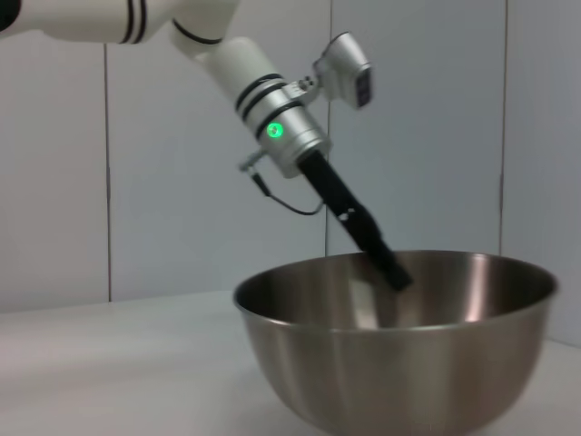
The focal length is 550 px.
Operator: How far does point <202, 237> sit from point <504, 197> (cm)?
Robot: 47.7 centimeters
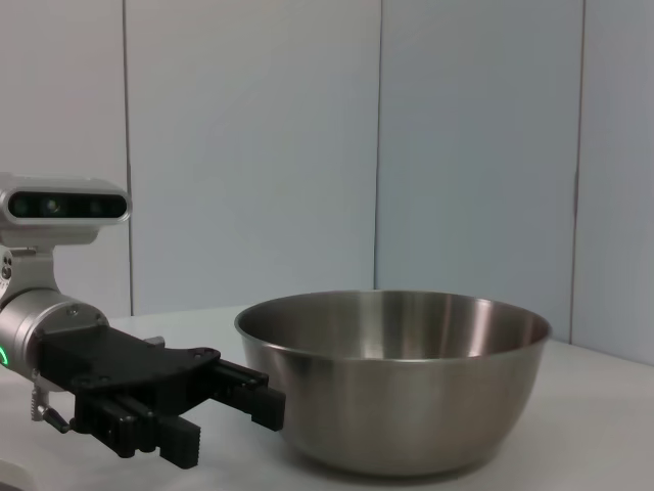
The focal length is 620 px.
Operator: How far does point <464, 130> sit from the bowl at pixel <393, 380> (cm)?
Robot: 58.9 centimeters
